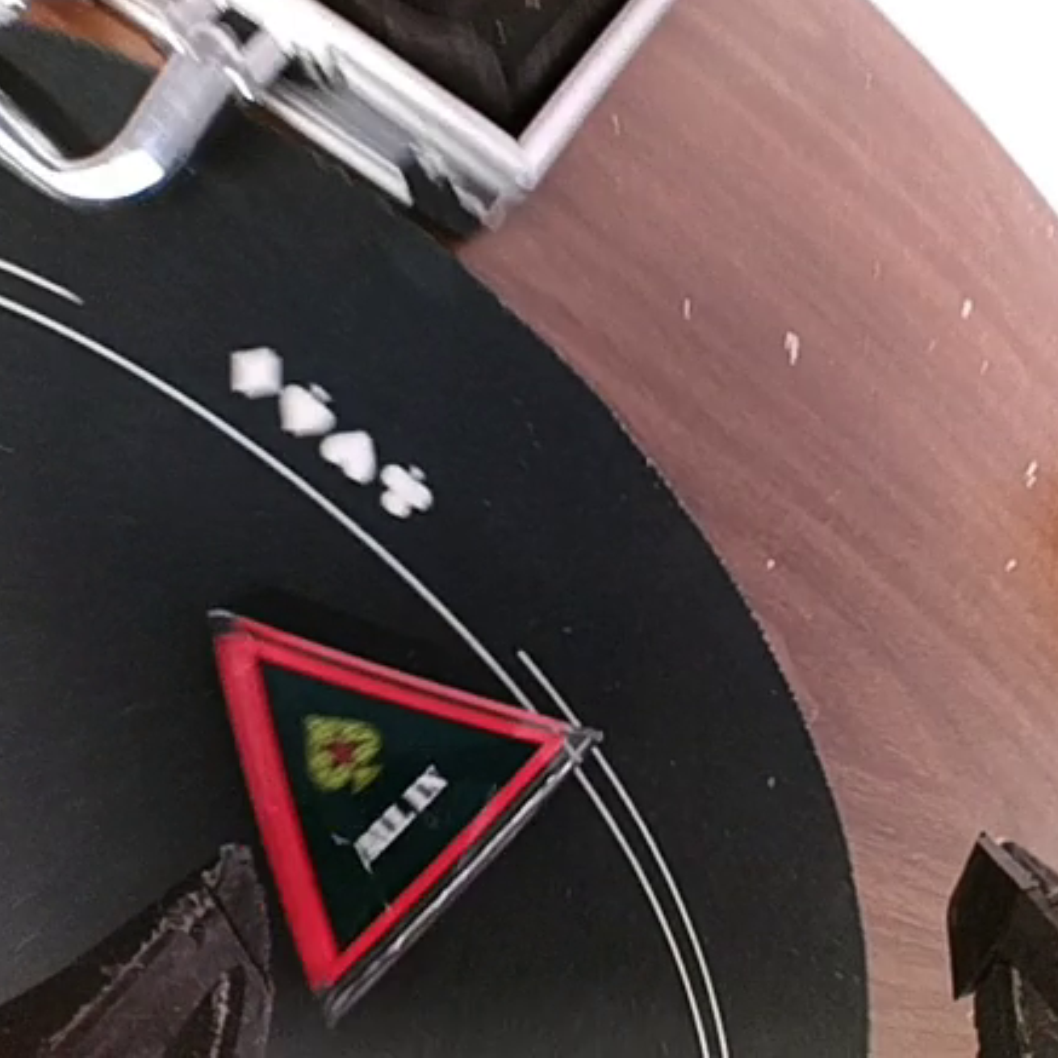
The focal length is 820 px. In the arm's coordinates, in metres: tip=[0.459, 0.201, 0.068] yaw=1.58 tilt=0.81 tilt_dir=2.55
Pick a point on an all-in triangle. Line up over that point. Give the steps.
All-in triangle: at (388, 792)
Where the gripper would land: (478, 840)
Offset right in the picture ~ -0.017 m
Offset up in the picture ~ 0.010 m
Picture right, in the arm's axes = (cos(yaw), sin(yaw)) = (cos(1.58), sin(1.58)) = (-0.009, 1.000)
Picture up, in the arm's axes = (-sin(yaw), cos(yaw)) = (-1.000, -0.009)
Move = offset right * picture right + offset up * picture up = -0.017 * (-0.009, 1.000) + 0.010 * (-1.000, -0.009) = (-0.010, -0.017) m
New position = tip + move = (0.459, 0.201) + (-0.010, -0.017) = (0.449, 0.184) m
Length of the move = sqrt((-0.010)**2 + (-0.017)**2) = 0.01972 m
Already lined up (within 0.02 m)? 0.01972 < 0.02, so yes
